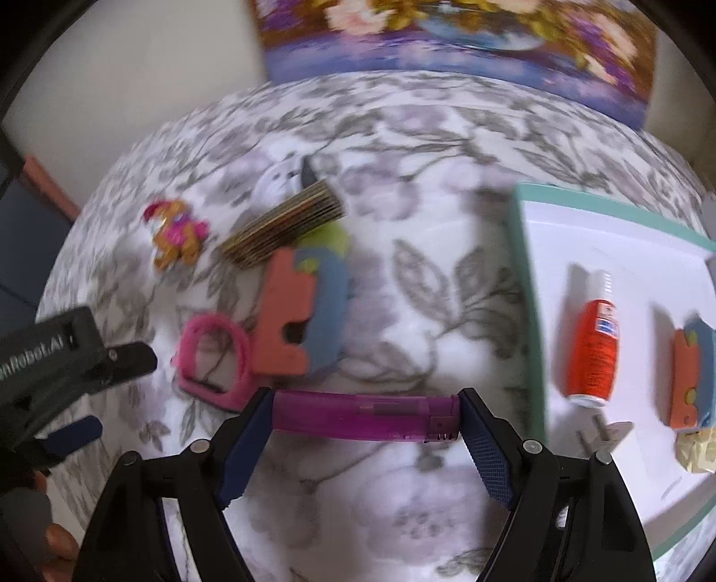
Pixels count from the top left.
### What distance is there between the teal-rimmed white tray @ column 528, row 286 and the gold patterned bar @ column 286, row 226, in millimetres? No need to be exact. Leave out the unit.
130

### What distance is there between the purple lighter @ column 365, row 413 and the orange glue bottle @ column 593, row 344, in millimetres? No need to be exact. Leave out the unit.
112

### What distance is there between the pink wristband @ column 215, row 358 and the point at column 434, row 106, in millimetres? No need to be exact. Leave out the unit.
270

### What distance is there between the point at column 325, row 297 and the point at column 143, row 448, in millimetres? No need to be exact. Leave out the unit.
175

### What distance is there between the point at column 266, row 391 and the point at column 389, row 450, in millimetres? No need to be exact. Leave out the unit.
62

### What distance is there between the point at column 378, row 366 and the point at column 279, row 233, in millimetres? No need to be exact. Leave out the unit.
93

### The pink wristband @ column 215, row 358 farther than the teal-rimmed white tray @ column 528, row 286 by, in millimetres? No need to be exact. Leave out the unit.
37

